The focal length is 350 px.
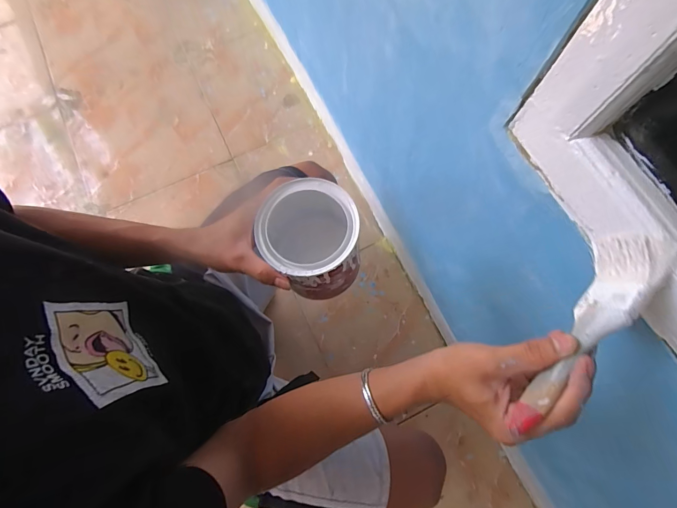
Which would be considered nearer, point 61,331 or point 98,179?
point 61,331

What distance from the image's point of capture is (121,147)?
40.49 inches

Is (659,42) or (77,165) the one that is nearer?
(659,42)

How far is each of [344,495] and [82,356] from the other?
40.0 cm

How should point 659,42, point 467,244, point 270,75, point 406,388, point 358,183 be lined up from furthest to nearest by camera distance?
1. point 270,75
2. point 358,183
3. point 467,244
4. point 406,388
5. point 659,42

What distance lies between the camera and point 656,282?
25.3 cm

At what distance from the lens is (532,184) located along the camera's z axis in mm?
340

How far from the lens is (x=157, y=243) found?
0.398 m

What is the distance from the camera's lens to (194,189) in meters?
0.980

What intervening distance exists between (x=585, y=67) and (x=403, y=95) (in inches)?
11.84

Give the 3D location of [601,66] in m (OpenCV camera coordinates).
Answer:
(0.178, -0.127, 0.235)

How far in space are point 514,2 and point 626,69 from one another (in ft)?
0.344

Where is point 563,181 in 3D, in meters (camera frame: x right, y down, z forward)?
(0.199, -0.064, 0.306)

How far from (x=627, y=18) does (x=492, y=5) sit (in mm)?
114

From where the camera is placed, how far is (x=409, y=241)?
2.531 feet

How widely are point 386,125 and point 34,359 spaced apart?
555mm

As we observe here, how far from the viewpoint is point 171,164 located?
1008 millimetres

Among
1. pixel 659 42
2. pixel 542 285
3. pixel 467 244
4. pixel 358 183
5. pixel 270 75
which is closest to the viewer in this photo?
pixel 659 42

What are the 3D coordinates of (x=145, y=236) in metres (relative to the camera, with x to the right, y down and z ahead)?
(-0.223, -0.020, 0.400)

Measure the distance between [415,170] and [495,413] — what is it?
401 mm

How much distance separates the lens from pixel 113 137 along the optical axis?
1.044m

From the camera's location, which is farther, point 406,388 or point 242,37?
point 242,37

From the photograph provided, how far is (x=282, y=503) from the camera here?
0.496 meters
